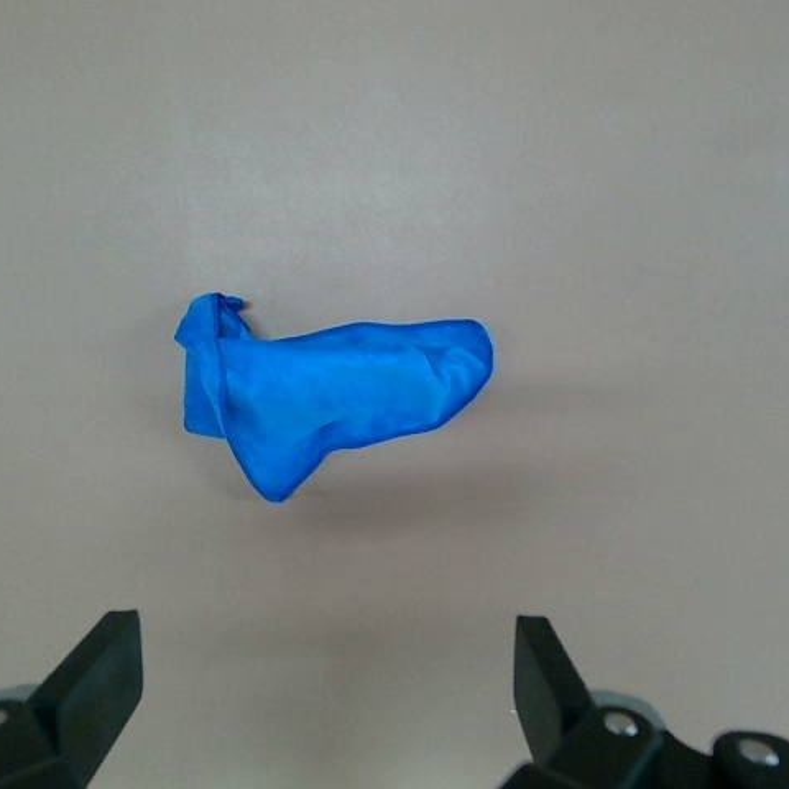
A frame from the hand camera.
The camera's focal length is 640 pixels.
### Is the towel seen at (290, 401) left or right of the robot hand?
left

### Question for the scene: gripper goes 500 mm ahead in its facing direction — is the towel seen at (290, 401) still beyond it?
no

